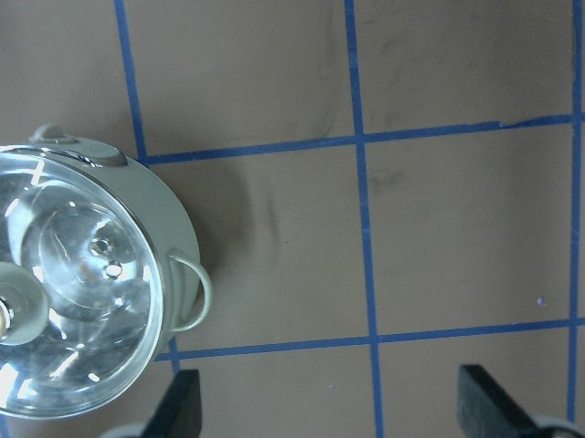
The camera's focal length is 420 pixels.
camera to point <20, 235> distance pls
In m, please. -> 0.415 metres
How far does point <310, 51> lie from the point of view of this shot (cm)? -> 45.0 centimetres
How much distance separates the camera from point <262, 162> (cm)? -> 47.3 centimetres
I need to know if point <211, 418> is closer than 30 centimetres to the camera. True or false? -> false
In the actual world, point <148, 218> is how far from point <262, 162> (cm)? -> 15.1 centimetres
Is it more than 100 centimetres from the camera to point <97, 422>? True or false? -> false
